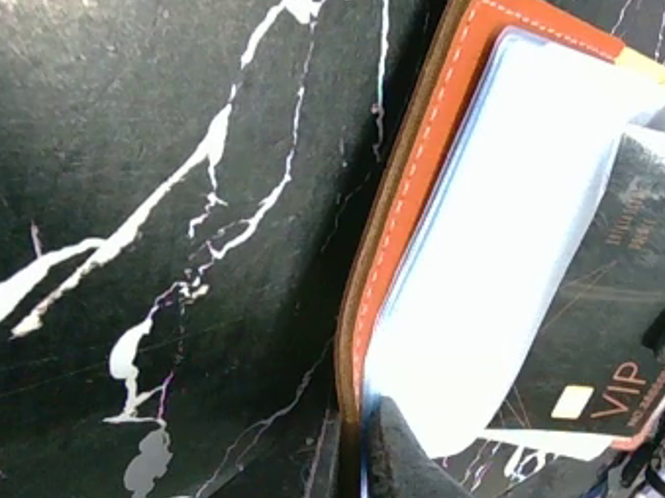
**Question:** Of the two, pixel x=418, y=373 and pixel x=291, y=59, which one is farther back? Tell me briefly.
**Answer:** pixel x=418, y=373

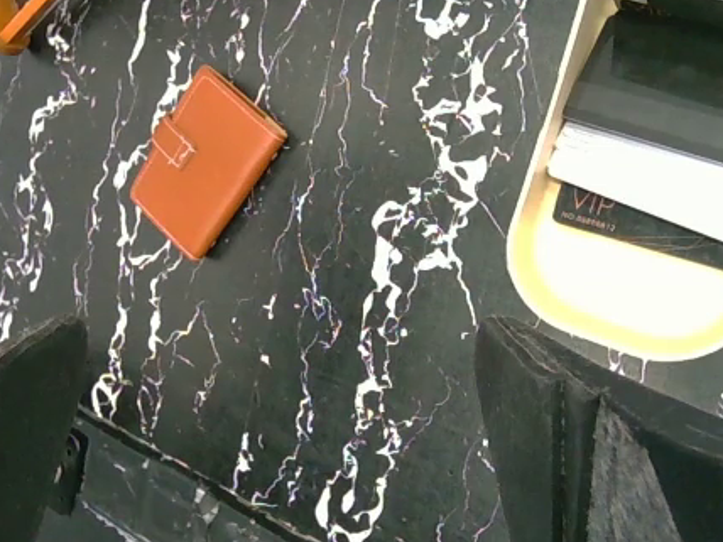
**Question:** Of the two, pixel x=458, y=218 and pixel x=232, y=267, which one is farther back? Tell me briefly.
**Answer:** pixel x=232, y=267

